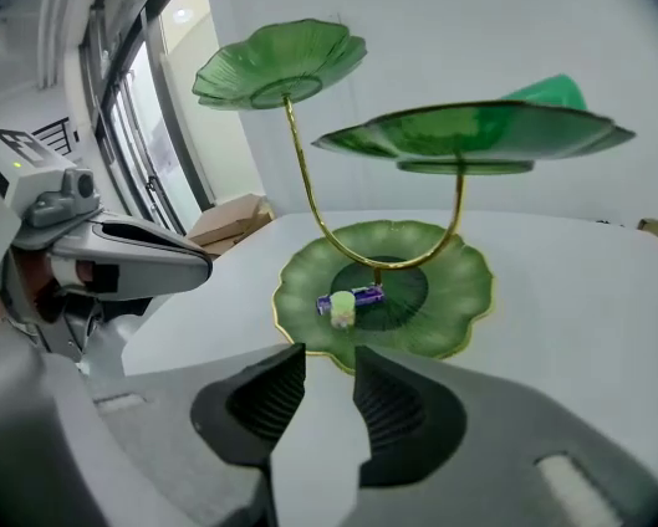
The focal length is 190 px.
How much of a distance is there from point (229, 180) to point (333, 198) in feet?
3.132

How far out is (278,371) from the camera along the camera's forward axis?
76mm

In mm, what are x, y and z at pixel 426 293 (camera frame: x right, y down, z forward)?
(110, 35, 199)

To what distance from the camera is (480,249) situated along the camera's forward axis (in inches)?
10.05

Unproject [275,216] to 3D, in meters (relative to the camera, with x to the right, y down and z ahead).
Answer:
(-0.213, -0.186, 0.711)

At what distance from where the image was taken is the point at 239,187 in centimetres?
112.8

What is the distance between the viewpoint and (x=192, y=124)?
0.942 meters

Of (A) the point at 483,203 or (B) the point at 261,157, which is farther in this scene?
(B) the point at 261,157

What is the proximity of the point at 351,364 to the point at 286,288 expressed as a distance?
12.8 centimetres

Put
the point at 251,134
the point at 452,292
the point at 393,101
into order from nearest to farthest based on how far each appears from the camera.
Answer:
the point at 452,292
the point at 393,101
the point at 251,134

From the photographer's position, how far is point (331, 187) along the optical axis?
0.580 m

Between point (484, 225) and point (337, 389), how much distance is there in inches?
15.07

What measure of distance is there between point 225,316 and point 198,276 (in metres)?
0.191

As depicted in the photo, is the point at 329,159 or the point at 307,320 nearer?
the point at 307,320

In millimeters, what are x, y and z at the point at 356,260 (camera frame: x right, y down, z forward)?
(33, -4, 226)

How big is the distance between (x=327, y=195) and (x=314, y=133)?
0.667 feet

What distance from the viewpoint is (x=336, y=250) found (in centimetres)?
29.8

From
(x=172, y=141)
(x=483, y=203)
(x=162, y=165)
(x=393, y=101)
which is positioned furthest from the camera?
(x=162, y=165)

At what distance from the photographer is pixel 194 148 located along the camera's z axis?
1075 millimetres

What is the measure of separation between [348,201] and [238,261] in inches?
15.20

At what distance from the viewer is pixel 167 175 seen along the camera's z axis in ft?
4.354

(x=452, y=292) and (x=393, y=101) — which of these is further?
(x=393, y=101)

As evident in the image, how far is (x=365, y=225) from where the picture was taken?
1.024ft
